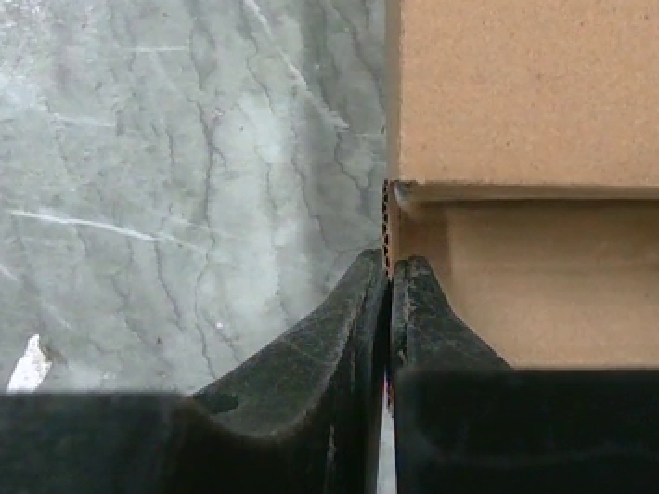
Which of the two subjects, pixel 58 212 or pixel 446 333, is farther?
pixel 58 212

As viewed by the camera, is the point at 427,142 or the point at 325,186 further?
the point at 325,186

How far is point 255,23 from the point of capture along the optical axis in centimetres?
16.6

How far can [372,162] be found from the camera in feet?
0.553

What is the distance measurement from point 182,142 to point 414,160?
7.1 centimetres

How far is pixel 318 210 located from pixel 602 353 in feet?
0.234

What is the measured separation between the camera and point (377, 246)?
17.1cm

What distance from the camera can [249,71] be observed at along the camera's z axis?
0.167 metres

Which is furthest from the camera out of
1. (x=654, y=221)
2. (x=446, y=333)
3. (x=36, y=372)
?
(x=36, y=372)

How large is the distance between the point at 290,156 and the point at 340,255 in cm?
2.5

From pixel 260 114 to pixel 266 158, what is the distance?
0.010 m

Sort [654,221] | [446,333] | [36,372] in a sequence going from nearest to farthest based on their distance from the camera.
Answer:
[446,333] → [654,221] → [36,372]

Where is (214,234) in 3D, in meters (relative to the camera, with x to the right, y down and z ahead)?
(-0.026, -0.003, 0.171)

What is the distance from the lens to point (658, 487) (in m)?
0.032

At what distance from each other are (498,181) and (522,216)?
0.046m

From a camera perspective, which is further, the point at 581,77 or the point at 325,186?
the point at 325,186

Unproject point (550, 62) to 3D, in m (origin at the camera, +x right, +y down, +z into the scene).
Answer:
(0.036, -0.030, 0.113)

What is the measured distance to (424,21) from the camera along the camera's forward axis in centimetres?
11.3

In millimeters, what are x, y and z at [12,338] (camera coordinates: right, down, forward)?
(-70, 20, 174)

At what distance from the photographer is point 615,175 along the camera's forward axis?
0.115m

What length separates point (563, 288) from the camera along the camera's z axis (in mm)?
157

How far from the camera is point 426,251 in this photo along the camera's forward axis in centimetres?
16.2

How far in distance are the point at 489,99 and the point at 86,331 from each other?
0.354 feet
